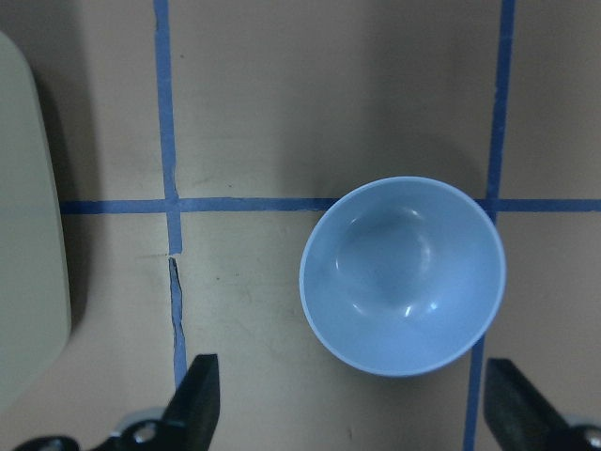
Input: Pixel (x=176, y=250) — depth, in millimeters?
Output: Looks like 337 millimeters.
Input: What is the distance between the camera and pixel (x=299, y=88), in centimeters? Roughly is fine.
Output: It's 31 centimeters away.
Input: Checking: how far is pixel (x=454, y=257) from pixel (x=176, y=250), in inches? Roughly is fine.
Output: About 8 inches.
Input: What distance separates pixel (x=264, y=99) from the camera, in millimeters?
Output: Roughly 314 millimeters.
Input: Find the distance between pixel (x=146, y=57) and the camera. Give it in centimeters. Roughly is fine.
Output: I'd say 31 centimeters.
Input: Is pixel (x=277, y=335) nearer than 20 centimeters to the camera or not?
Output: no
